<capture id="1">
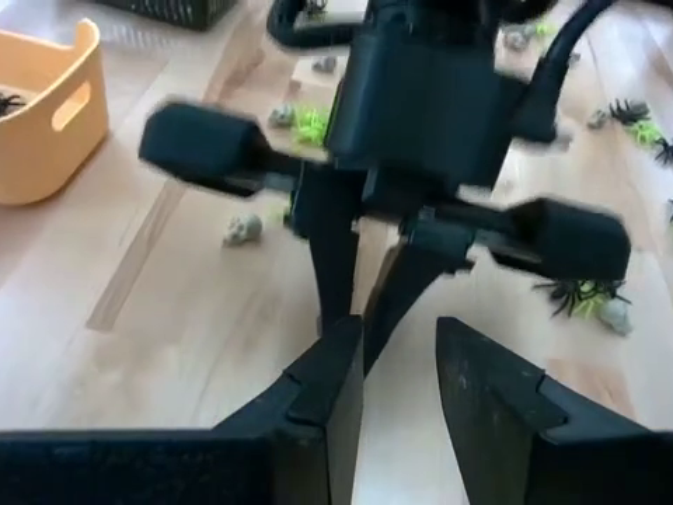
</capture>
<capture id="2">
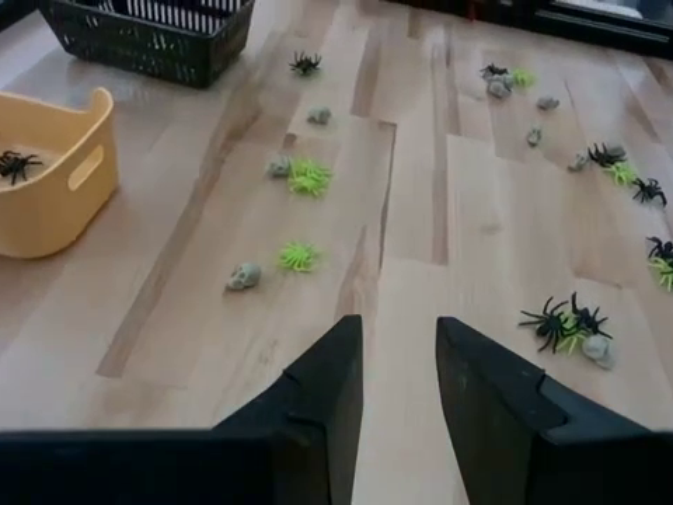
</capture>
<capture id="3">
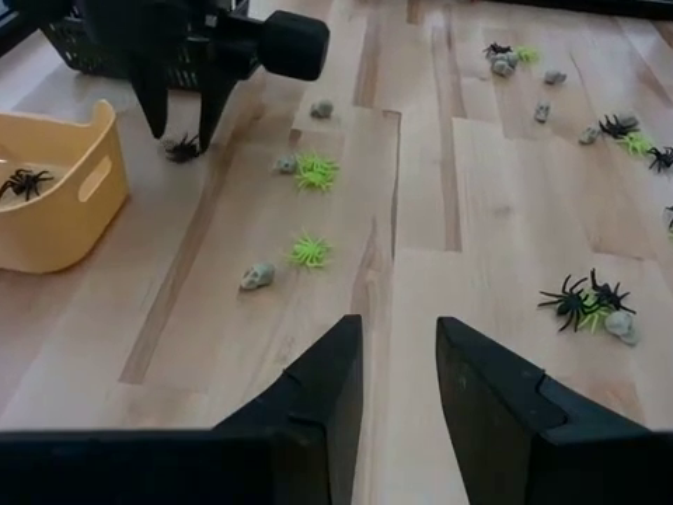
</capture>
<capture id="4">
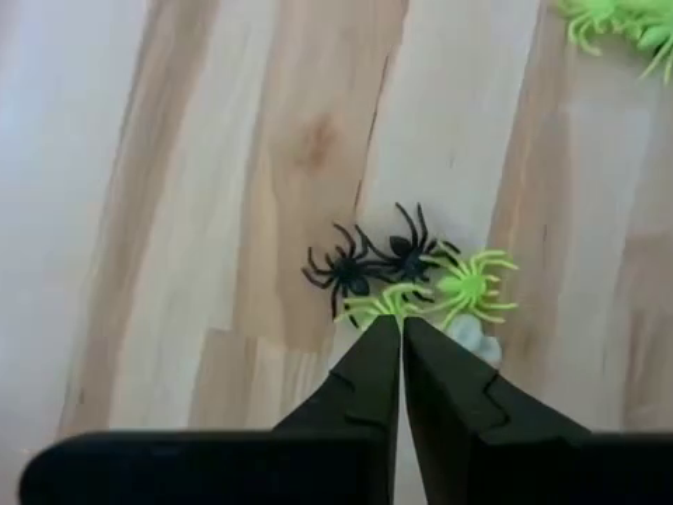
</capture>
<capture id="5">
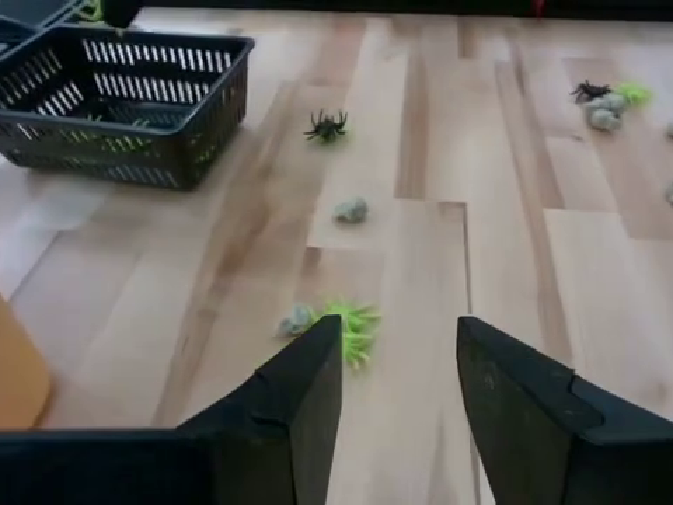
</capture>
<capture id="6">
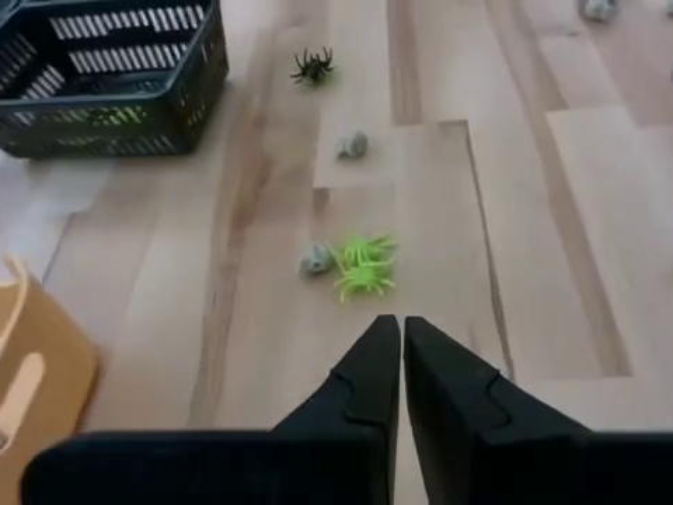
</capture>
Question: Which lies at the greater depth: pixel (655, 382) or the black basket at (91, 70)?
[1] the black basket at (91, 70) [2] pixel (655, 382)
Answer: 1

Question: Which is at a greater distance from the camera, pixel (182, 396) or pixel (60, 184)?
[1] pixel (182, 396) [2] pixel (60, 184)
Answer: 2

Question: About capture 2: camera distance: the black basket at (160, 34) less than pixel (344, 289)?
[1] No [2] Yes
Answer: 1

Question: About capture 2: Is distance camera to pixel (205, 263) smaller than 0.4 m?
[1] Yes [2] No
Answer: 1

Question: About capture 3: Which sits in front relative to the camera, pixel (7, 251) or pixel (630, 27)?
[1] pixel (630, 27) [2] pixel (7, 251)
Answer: 2

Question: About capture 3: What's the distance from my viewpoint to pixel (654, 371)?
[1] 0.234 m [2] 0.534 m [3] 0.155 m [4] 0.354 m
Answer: 1

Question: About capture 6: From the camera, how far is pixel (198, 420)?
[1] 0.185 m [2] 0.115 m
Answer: 1

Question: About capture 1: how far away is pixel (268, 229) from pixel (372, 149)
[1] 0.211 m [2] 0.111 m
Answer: 2

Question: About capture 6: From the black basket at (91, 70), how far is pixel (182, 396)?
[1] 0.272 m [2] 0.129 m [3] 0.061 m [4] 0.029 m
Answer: 1

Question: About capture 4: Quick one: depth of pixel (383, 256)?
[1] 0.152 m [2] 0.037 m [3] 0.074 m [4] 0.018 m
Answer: 1

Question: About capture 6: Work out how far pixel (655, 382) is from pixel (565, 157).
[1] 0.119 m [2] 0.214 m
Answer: 1

